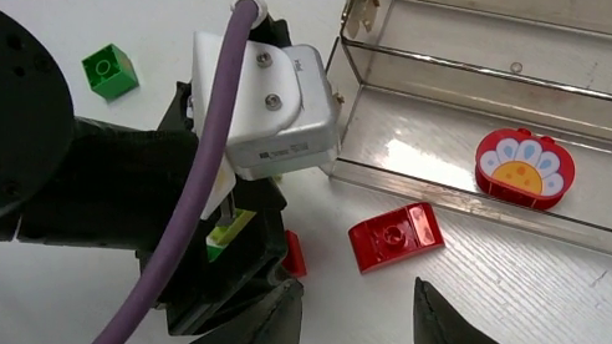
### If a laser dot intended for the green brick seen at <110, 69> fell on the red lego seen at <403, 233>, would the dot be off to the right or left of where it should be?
right

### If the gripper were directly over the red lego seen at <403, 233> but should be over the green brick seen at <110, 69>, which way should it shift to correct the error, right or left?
left

